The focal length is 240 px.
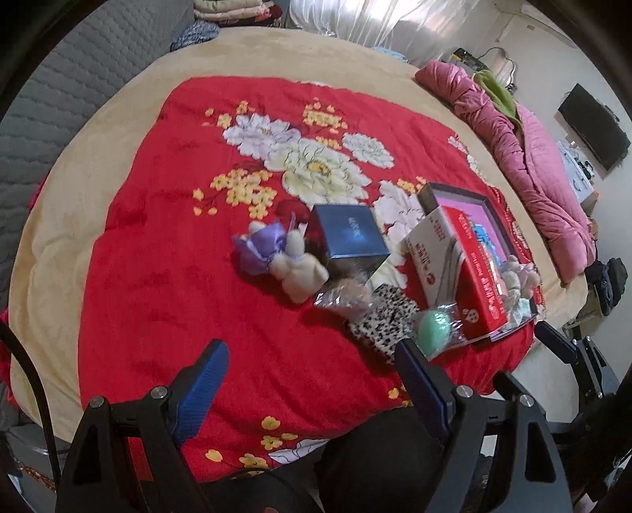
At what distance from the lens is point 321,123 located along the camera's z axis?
0.44m

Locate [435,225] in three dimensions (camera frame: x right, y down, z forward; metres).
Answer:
(0.162, -0.067, 0.291)

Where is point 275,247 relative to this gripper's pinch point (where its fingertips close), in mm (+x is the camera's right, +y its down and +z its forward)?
(-39, -64, 114)

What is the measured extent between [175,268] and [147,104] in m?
0.48

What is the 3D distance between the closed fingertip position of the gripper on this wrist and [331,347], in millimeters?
139

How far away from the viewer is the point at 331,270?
258 millimetres

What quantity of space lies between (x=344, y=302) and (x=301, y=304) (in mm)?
54

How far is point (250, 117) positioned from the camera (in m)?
0.40

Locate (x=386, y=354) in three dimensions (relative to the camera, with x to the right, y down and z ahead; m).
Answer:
(0.078, 0.084, 0.240)

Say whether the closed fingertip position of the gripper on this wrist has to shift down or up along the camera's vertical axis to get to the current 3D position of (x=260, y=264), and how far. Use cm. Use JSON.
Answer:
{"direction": "up", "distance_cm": 4.6}

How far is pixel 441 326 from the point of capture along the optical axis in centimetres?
25.3

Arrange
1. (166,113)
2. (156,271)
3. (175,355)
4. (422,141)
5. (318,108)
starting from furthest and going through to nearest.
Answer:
(422,141) → (318,108) → (166,113) → (156,271) → (175,355)

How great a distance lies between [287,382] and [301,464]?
13.6 centimetres

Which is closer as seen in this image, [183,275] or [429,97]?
[183,275]

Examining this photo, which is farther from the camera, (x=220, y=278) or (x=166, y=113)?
(x=166, y=113)

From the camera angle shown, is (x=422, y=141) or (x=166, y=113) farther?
(x=422, y=141)

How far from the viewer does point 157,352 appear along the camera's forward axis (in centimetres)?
20.5

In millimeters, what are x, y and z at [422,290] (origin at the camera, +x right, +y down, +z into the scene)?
(156, 21, 325)

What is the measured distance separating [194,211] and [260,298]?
147mm

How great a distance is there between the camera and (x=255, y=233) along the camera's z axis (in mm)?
244

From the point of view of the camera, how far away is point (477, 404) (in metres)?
0.06

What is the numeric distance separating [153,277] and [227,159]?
22.4 cm

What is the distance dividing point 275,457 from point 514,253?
0.59 m

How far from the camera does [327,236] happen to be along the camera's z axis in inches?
9.87

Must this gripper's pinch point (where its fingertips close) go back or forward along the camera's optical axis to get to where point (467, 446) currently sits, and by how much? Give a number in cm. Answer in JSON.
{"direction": "back", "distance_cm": 8.4}

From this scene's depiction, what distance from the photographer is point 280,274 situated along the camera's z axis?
252 millimetres

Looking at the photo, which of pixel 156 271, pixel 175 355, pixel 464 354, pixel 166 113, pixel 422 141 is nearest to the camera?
pixel 175 355
